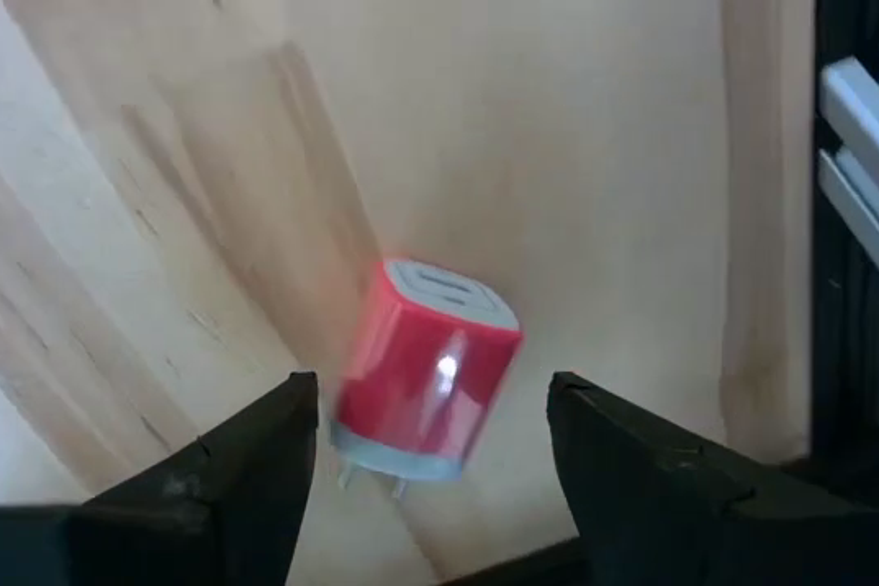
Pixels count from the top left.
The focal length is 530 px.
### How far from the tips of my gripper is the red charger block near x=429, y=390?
0.012 metres

